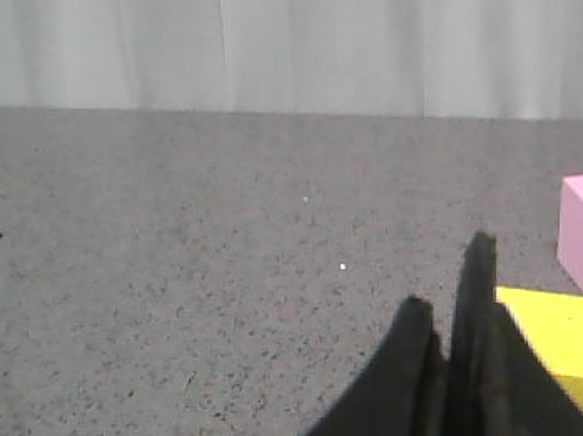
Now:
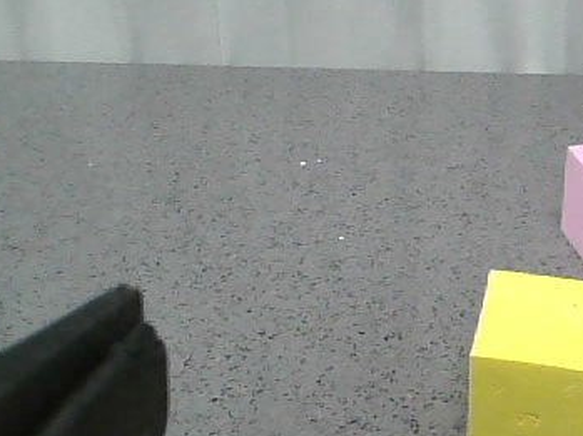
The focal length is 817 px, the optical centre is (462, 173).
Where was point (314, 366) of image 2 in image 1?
[316, 384]
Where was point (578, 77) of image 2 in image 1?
[574, 122]
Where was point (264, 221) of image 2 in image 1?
[268, 251]
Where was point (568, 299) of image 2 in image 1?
[564, 311]
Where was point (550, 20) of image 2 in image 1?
[546, 67]
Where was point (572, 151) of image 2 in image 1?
[567, 182]
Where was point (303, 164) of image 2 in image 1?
[305, 200]
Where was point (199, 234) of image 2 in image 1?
[204, 263]
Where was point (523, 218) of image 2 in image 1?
[520, 249]
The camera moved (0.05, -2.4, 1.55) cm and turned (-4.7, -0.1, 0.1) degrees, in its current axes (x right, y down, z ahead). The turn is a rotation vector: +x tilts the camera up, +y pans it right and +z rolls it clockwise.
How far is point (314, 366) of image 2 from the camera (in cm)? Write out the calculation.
Same point in image 1: (316, 384)
Lens distortion: small
Without the rotation = (316, 384) rotated by (4.7, 0.1, -0.1) degrees = (320, 314)
Disparity in y = 314 - 366 = -52 px
Pixels from centre = 314 - 173 = 141 px
Depth = (focal length · move down - pixels from centre · move ahead) / disparity = (817 · (-2.4) - 141 · 1.55) / (-52) = (-1960.8 - 218.55) / (-52) = -2179.35 / (-52) = 41.9 cm
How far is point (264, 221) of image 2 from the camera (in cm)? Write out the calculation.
Same point in image 1: (268, 251)
Lens distortion: small
Without the rotation = (268, 251) rotated by (4.7, 0.1, -0.1) degrees = (270, 184)
Disparity in y = 184 - 221 = -37 px
Pixels from centre = 184 - 173 = 11 px
Depth = (focal length · move down - pixels from centre · move ahead) / disparity = (817 · (-2.4) - 11 · 1.55) / (-37) = (-1960.8 - 17.05) / (-37) = -1977.85 / (-37) = 53.5 cm
